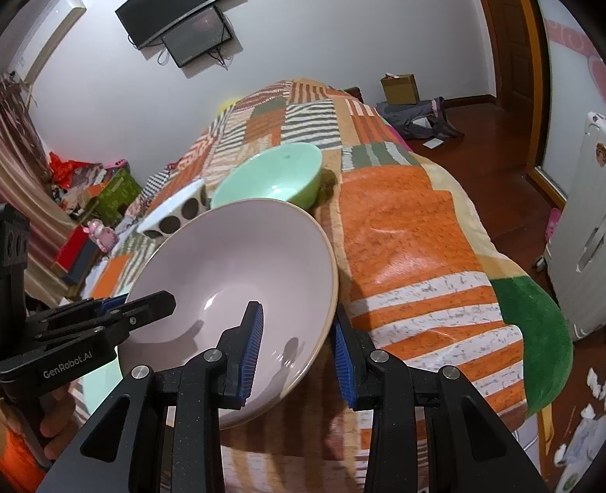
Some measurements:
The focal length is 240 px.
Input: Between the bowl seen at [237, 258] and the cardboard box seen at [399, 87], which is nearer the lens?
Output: bowl
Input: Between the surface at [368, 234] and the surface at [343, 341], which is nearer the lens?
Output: surface at [343, 341]
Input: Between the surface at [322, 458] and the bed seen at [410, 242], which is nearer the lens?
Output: surface at [322, 458]
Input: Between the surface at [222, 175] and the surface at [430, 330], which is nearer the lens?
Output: surface at [430, 330]
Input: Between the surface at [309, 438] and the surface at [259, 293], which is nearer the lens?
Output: surface at [309, 438]
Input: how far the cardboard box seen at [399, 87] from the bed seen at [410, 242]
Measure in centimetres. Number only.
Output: 142.9
